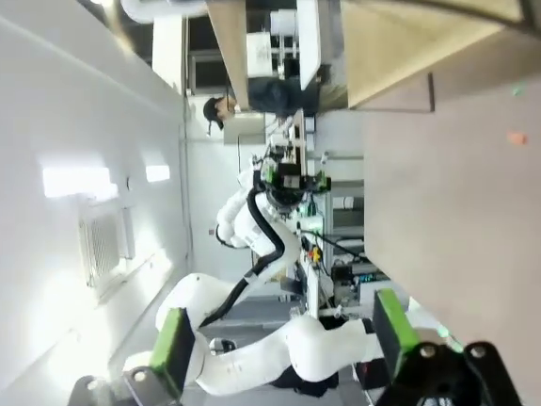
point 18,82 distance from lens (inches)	60.7
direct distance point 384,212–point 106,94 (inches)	111.5
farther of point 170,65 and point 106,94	point 170,65
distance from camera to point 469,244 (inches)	17.9
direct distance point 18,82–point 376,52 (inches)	82.6
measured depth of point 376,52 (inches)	14.9
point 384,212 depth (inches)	32.6
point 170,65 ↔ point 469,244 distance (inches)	195.8
